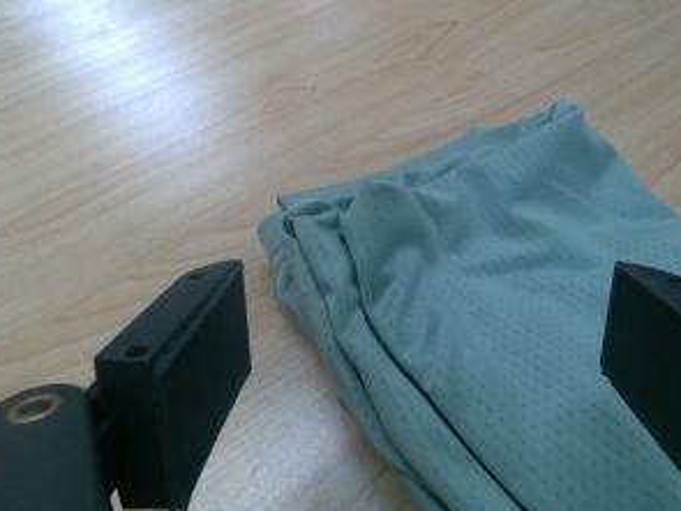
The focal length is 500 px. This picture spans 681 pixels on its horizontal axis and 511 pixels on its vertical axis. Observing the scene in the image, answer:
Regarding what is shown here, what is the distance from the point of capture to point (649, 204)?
16.9 cm

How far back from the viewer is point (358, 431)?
0.511 feet

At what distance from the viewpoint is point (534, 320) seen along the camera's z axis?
0.137 meters

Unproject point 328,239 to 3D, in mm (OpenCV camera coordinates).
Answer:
(-3, -4, 138)

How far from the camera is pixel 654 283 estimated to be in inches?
3.21

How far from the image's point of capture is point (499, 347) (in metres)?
0.130

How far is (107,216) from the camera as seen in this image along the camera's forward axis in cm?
21.6

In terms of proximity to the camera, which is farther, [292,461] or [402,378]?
[292,461]

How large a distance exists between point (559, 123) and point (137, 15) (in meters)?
0.263

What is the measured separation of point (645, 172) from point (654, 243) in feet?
0.233

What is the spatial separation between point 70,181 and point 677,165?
270 mm

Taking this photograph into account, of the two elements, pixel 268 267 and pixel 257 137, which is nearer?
pixel 268 267

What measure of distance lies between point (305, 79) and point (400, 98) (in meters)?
0.051

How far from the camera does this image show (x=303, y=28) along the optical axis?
0.291 metres

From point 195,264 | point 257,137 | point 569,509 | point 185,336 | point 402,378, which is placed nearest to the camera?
point 185,336

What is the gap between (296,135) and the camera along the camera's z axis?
23.8 centimetres

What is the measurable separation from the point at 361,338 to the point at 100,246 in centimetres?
13.1

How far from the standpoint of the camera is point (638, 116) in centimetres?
23.2

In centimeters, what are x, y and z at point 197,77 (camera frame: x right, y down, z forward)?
(-7.4, -9.3, 26.9)

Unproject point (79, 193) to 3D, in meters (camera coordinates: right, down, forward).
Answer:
(-0.111, -0.027, 0.225)

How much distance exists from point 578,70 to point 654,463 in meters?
0.217

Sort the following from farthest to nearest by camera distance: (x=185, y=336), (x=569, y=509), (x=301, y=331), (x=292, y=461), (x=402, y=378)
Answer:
1. (x=301, y=331)
2. (x=292, y=461)
3. (x=402, y=378)
4. (x=569, y=509)
5. (x=185, y=336)
